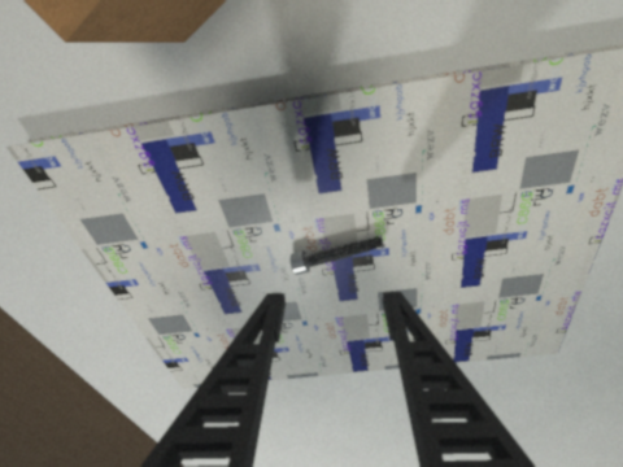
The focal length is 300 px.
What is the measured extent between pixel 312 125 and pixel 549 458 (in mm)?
330

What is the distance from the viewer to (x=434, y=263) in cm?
12.6

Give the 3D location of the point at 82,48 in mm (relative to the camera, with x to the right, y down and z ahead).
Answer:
(-71, -58, 102)

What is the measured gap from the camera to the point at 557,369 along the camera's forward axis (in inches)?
6.86

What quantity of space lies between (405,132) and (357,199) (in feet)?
0.09

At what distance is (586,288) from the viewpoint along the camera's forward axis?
5.51 inches

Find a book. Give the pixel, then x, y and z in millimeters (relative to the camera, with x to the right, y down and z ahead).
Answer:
[344,169], at (12, -23, 107)

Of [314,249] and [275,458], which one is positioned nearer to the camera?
[314,249]

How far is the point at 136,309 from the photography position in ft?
0.50

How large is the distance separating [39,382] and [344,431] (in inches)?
90.32

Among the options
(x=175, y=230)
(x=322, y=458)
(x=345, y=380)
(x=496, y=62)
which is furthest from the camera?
(x=322, y=458)

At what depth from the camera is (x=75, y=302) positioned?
0.17 meters

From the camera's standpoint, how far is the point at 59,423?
6.750 feet

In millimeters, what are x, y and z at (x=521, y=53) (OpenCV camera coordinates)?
(68, -58, 91)

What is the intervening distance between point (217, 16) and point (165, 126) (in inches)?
1.47

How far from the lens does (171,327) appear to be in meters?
0.16

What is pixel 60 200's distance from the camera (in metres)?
0.12

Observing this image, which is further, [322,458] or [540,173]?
[322,458]

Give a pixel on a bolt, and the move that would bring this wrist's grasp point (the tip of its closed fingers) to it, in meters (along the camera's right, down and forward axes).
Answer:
(332, 253), offset (0.002, -0.012, 0.025)
